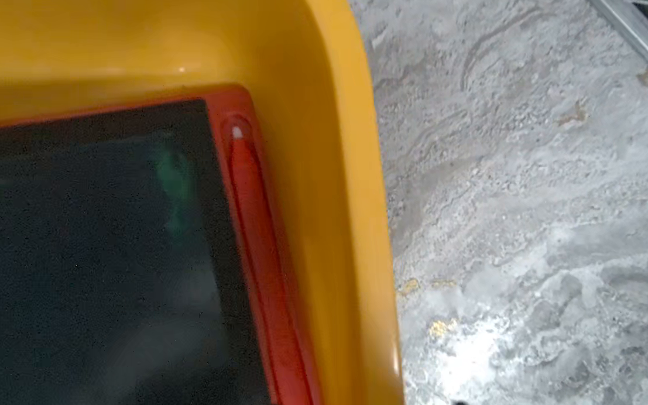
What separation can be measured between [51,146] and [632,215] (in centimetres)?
21.9

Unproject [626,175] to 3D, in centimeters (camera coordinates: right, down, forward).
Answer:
(13.2, -1.1, 15.6)

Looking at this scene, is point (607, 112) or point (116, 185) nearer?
point (116, 185)

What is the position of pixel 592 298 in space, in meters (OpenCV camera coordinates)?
(0.114, 0.038, 0.152)

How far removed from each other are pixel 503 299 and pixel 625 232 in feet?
0.204

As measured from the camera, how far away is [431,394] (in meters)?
0.150

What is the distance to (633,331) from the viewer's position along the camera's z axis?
0.152m

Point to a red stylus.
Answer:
(276,318)

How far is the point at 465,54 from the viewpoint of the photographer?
0.516 feet

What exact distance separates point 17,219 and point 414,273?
0.425 feet

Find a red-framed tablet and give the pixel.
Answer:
(7, 318)

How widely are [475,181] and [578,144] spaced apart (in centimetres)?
4.9

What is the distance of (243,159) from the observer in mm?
146

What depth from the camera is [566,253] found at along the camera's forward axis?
0.503 ft

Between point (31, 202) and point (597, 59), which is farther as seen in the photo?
point (597, 59)

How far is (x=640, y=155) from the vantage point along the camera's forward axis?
156 millimetres

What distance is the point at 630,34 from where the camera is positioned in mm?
160

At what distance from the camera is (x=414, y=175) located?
154 millimetres
